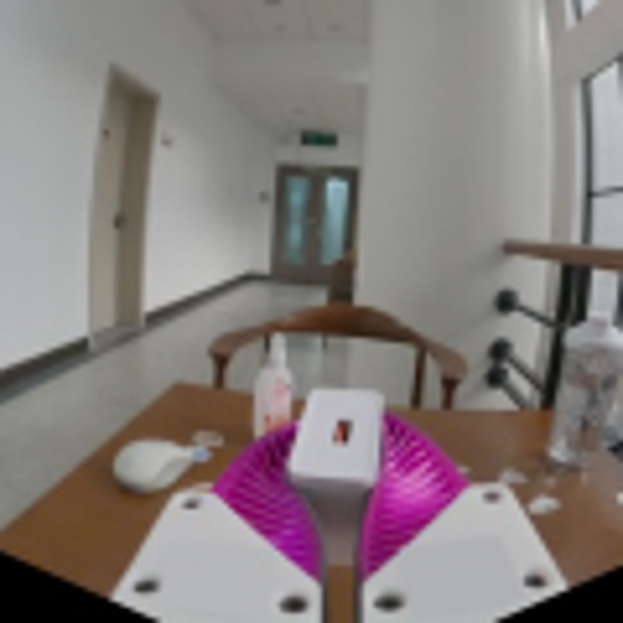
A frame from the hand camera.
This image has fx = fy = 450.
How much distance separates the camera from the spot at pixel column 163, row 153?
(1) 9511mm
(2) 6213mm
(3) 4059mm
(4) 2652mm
3

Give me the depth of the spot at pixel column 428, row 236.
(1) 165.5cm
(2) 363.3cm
1

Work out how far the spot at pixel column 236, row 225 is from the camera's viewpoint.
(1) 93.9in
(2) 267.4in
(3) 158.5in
2

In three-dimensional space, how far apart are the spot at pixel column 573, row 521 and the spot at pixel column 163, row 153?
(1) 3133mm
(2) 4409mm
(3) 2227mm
2

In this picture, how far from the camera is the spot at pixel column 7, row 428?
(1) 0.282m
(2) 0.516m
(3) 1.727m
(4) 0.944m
3

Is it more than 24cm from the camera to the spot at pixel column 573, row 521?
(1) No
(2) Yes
2

